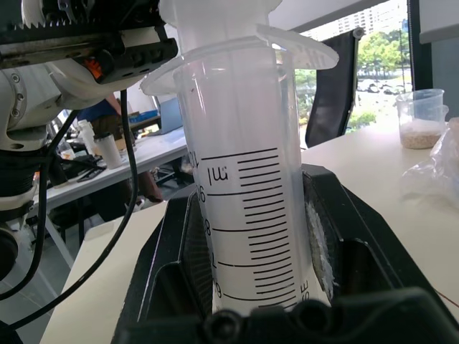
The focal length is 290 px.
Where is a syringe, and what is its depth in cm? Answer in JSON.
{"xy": [234, 84], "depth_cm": 7.3}
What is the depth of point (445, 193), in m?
0.338
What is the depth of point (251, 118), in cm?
7.4
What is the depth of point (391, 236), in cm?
6.3
